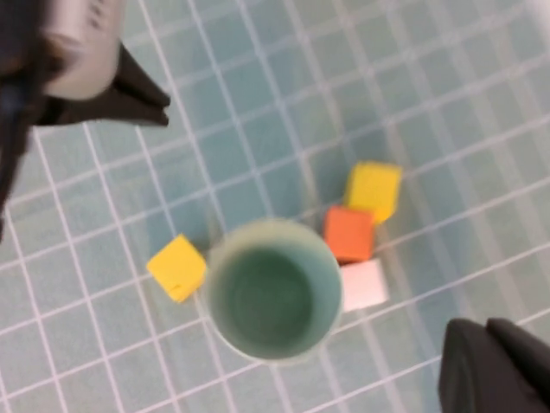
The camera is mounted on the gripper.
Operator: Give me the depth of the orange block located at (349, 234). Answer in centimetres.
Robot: 39.3 cm
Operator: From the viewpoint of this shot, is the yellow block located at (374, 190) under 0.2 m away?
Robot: No
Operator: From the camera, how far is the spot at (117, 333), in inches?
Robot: 15.9 in
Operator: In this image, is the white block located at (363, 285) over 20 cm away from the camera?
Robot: Yes
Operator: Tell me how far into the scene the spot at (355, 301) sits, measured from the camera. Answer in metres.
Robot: 0.393 m
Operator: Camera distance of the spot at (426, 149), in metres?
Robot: 0.452 m
